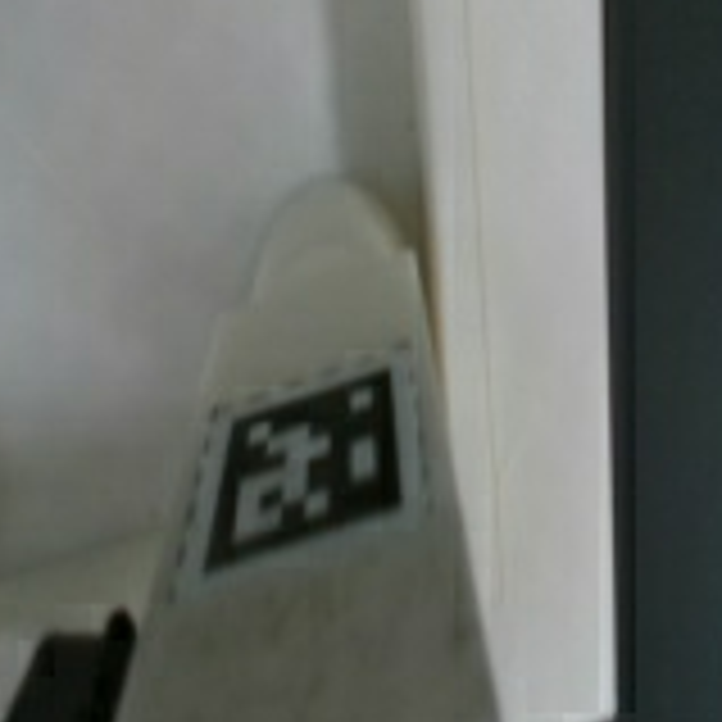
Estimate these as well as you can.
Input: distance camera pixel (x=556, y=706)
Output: 13.7 cm
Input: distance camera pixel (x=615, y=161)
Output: 14.4 cm
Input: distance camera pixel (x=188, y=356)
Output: 14.6 cm
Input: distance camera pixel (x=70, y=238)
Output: 14.0 cm
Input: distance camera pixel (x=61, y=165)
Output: 13.7 cm
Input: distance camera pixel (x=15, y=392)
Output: 14.6 cm
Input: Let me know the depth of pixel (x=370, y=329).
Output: 9.8 cm
